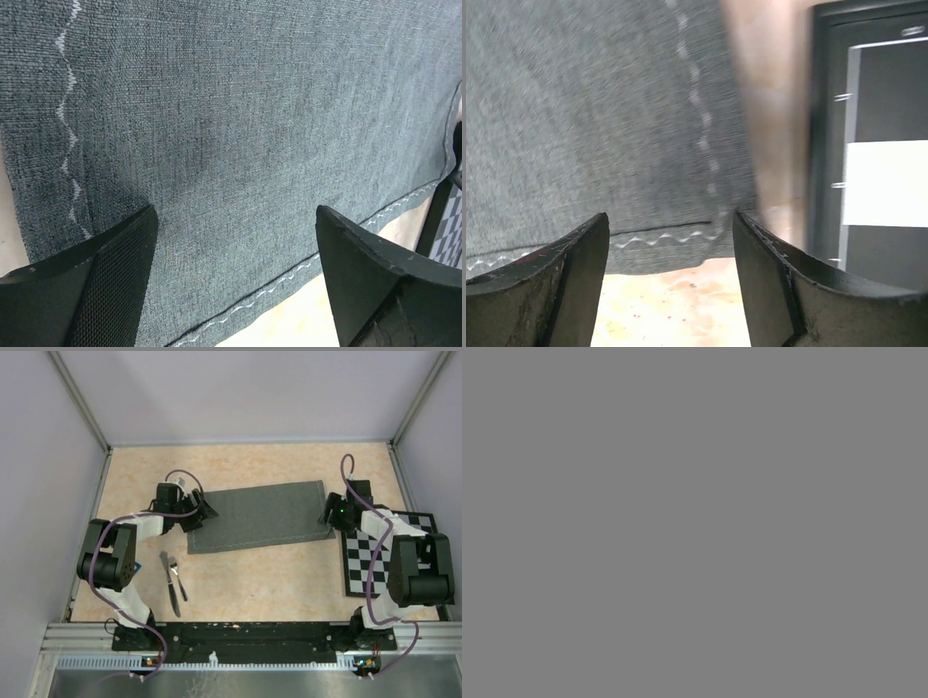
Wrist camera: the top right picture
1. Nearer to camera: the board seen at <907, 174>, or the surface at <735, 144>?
The board seen at <907, 174> is closer to the camera.
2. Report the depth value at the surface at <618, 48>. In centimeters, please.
15.6 cm or so.
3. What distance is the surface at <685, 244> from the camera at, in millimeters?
The depth is 182 mm.
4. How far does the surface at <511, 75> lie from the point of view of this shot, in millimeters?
174 mm.
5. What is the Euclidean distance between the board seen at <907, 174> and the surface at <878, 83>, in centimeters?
Approximately 3.8 cm.
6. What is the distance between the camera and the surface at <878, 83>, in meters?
Roughly 0.119 m.
